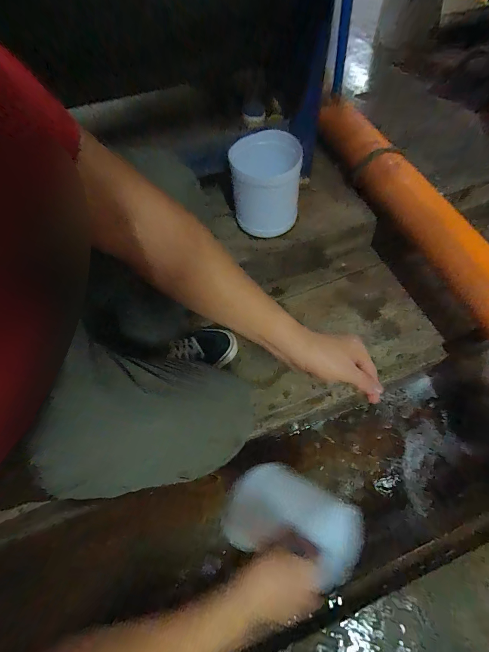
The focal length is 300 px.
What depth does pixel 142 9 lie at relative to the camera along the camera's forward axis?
821 mm

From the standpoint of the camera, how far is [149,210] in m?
0.29

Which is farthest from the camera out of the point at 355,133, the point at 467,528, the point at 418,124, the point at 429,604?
the point at 418,124

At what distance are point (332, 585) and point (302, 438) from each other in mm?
365

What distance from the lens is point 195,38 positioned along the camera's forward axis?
2.830 feet

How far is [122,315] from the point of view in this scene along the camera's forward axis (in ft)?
1.80

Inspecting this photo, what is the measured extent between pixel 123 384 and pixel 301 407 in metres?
0.41

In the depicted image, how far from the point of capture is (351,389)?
67.1cm

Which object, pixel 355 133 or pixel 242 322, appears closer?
pixel 242 322

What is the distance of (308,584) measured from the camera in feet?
1.52

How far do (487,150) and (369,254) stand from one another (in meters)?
0.91

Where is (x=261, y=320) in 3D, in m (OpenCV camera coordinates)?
(0.021, -0.005, 0.341)

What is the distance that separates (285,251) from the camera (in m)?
0.76

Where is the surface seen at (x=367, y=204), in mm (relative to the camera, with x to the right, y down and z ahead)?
(332, -320, 789)

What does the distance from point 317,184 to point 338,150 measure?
108 mm

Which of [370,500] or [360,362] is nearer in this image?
[360,362]

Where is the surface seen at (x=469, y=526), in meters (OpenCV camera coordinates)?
(0.435, 0.388, 0.533)

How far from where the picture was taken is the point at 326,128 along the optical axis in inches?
32.70

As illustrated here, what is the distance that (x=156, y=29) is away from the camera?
33.98 inches

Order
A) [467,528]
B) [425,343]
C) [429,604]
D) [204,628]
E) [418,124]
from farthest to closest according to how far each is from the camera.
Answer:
[418,124]
[425,343]
[467,528]
[429,604]
[204,628]

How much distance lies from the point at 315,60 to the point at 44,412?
3.567 feet

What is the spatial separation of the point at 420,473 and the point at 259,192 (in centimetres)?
79.4

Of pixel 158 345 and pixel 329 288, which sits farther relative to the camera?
pixel 329 288
